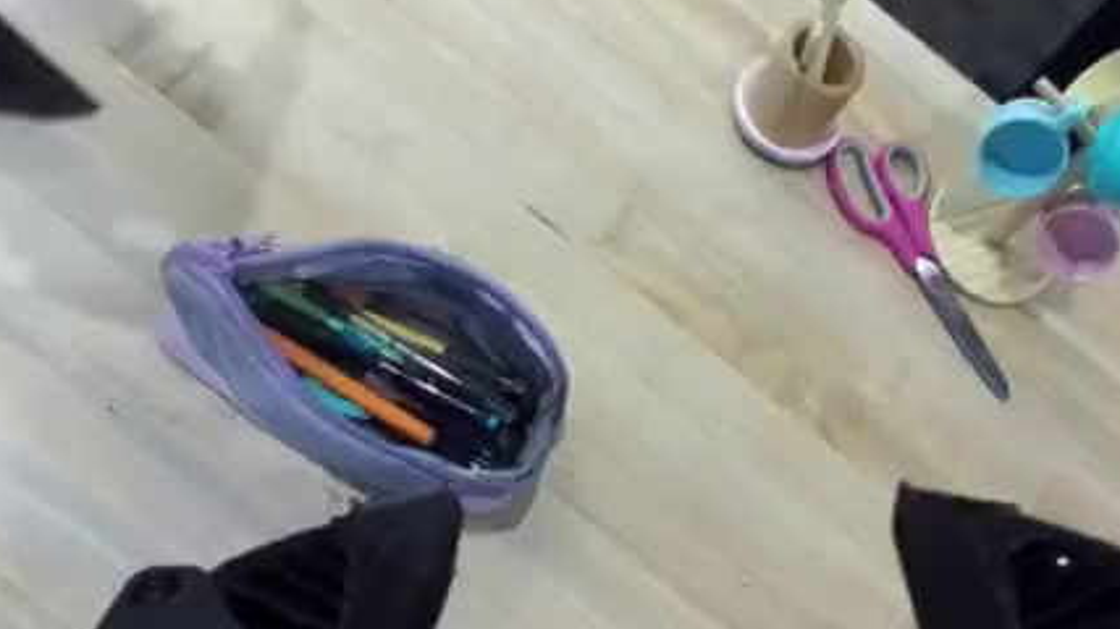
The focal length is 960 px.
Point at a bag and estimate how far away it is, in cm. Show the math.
Pixel: (373, 373)
Edges: (165, 255), (552, 448)
Span in the image = √((552 - 165)² + (448 - 255)²) = 432 px
True span ≈ 21.0 cm
Distance = focal length × true span / span in the image = 960 × 21.0 / 432 = 46.7 cm
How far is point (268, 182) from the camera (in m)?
0.56
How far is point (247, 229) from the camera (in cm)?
54.7
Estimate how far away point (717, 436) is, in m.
0.59
